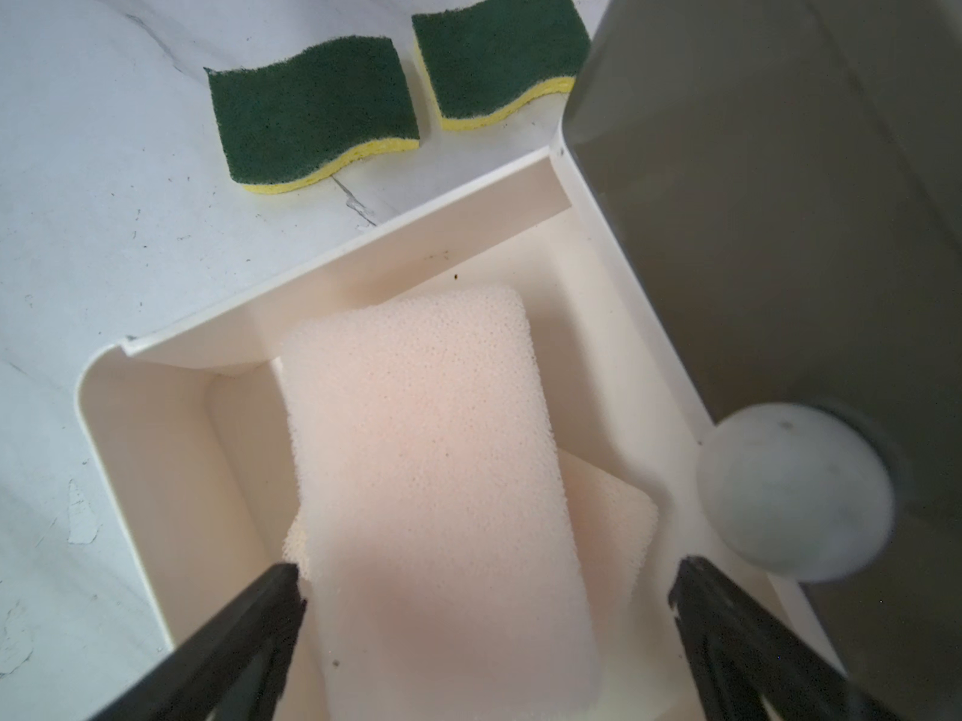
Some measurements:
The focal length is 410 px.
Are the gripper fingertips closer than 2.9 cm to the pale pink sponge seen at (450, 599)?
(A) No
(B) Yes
(B)
